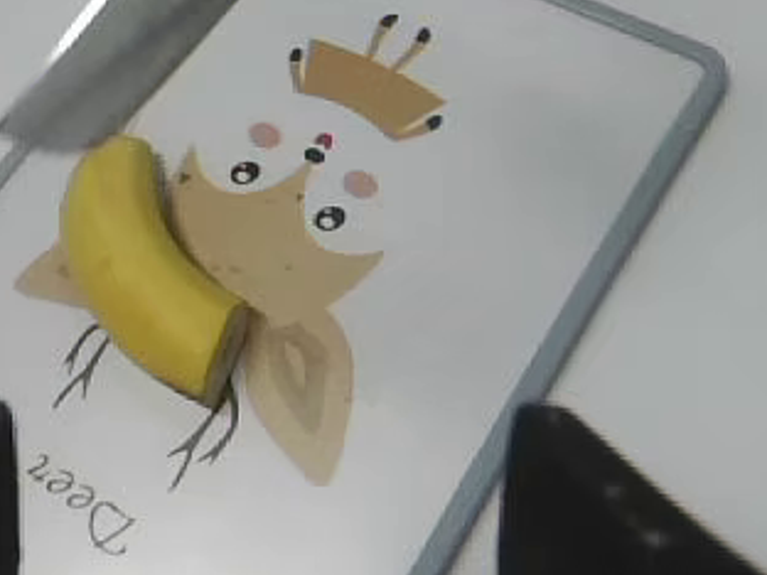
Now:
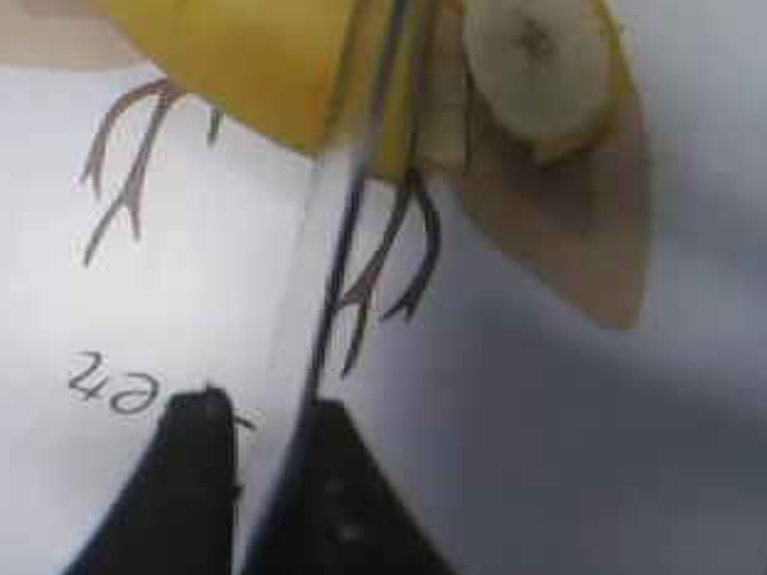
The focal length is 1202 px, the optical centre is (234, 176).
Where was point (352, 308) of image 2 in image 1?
[183, 453]
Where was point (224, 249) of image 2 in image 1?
[127, 409]
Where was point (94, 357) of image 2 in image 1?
[44, 458]
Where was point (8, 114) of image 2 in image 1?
[37, 323]
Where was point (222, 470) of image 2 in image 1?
on the gripper
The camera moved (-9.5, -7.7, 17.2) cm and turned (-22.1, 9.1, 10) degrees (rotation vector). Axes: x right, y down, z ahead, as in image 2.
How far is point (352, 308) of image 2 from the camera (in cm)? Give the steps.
In image 1: (183, 453)
Lens distortion: small
Corrected for the turn = (183, 453) rotated by (22.1, -9.1, -10) degrees = (-2, 7)
Parallax in x = -2 − 352 = -354 px
Pixels from centre = -2 − 234 = -236 px
Depth = (focal length × move right − pixels from centre × move ahead) / parallax = (1202 × (-9.5) − (-236) × 17.2) / (-354) = (-11419 − (-4059.2)) / (-354) = -7359.8 / (-354) = 20.8 cm
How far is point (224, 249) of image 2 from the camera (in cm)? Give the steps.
In image 1: (127, 409)
Lens distortion: small
Corrected for the turn = (127, 409) rotated by (22.1, -9.1, -10) degrees = (-68, -26)
Parallax in x = -68 − 224 = -292 px
Pixels from centre = -68 − 234 = -302 px
Depth = (focal length × move right − pixels from centre × move ahead) / parallax = (1202 × (-9.5) − (-302) × 17.2) / (-292) = (-11419 − (-5194.4)) / (-292) = -6224.6 / (-292) = 21.3 cm
